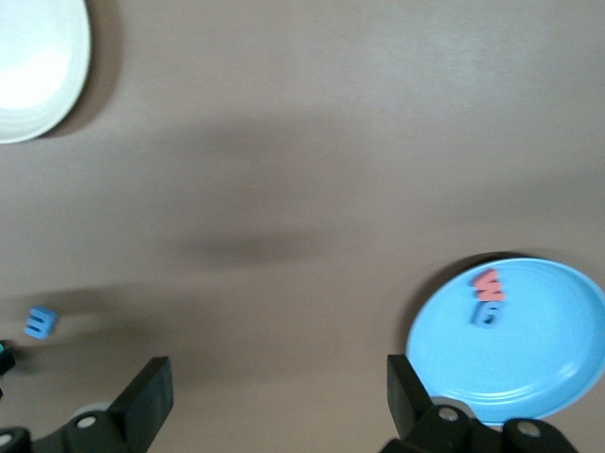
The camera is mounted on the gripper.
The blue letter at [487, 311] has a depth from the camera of 36.7 cm.
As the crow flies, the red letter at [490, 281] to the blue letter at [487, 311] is 3.4 cm.
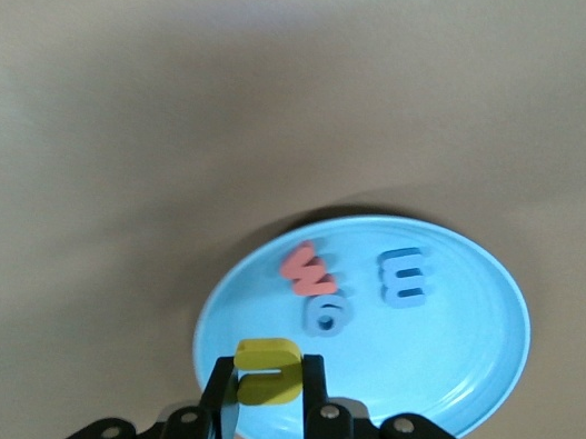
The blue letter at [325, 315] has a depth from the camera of 26.4 cm.
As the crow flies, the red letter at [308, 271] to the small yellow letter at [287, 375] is 10.3 cm.
